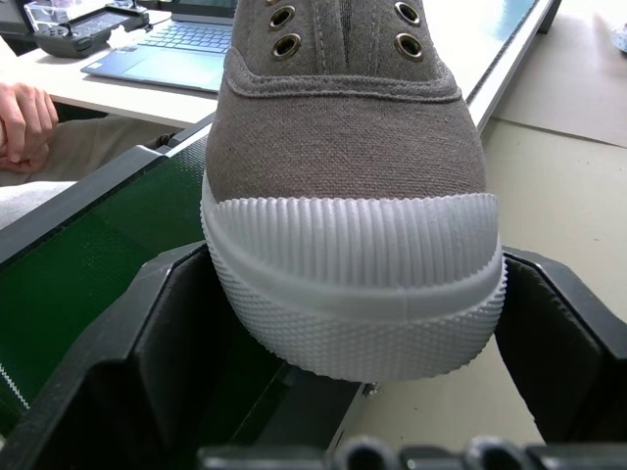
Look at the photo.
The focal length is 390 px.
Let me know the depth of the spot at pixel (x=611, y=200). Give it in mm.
The depth is 203 mm.
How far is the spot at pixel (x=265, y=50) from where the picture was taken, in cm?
Looks like 8.0 cm.
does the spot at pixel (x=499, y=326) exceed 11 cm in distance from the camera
nope
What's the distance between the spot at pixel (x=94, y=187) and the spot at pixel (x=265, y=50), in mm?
It's about 76 mm.
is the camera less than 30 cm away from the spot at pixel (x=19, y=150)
nope
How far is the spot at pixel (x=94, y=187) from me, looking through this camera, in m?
Roughly 0.122 m from the viewpoint.
